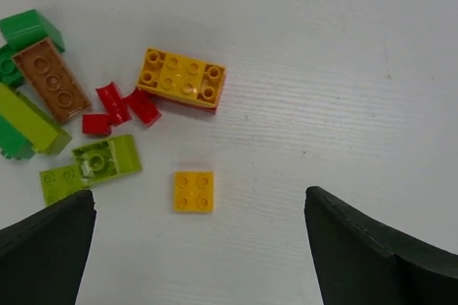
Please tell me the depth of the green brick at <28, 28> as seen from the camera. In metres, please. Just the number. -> 0.296
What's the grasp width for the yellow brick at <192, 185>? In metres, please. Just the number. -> 0.030
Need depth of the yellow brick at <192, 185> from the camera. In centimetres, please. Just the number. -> 30.9
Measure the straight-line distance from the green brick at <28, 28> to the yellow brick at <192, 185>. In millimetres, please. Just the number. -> 175
